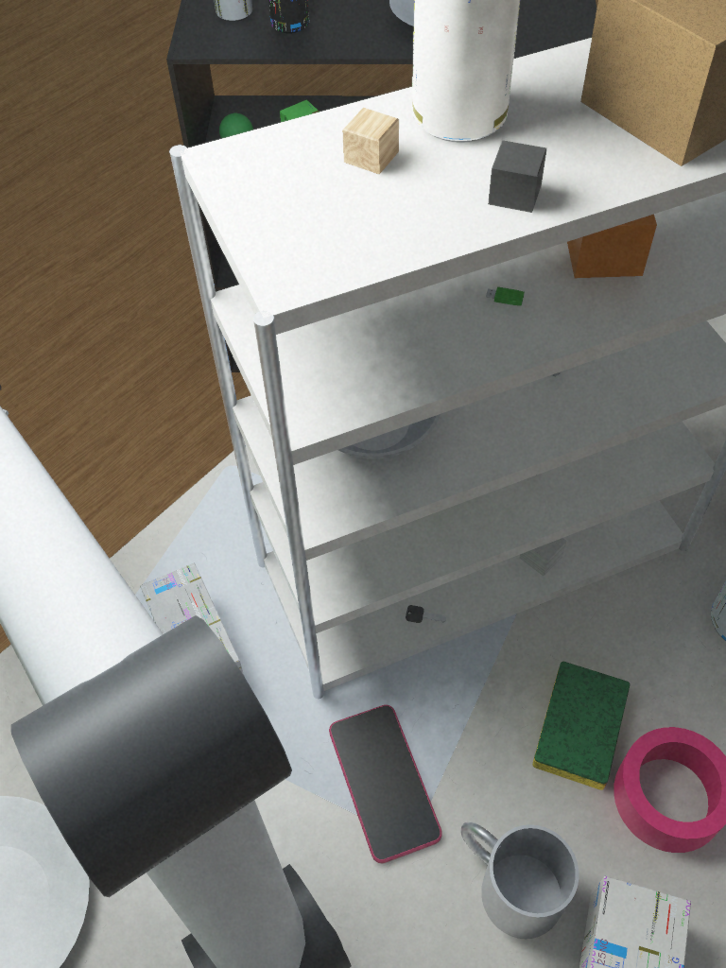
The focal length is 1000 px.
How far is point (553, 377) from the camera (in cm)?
91.3
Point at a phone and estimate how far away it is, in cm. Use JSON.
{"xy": [385, 784], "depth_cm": 98.4}
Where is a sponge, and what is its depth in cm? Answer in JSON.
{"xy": [581, 725], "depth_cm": 99.7}
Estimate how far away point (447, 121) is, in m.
0.67
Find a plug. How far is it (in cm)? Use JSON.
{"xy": [506, 296], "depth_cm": 77.8}
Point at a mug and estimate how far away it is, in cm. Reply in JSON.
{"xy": [525, 877], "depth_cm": 93.5}
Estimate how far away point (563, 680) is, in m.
1.02
